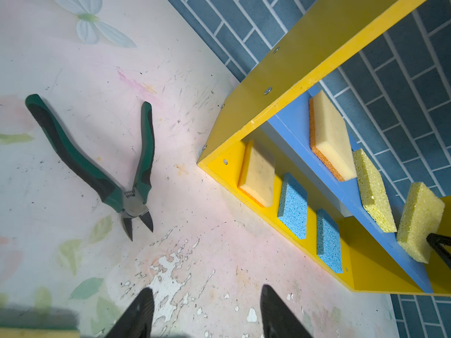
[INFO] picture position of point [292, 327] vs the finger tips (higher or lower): lower
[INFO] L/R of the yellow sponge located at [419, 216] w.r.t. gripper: right
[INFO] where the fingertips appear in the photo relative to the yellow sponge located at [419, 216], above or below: below
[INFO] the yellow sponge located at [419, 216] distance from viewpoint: 32.3 centimeters
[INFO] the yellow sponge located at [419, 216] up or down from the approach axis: down
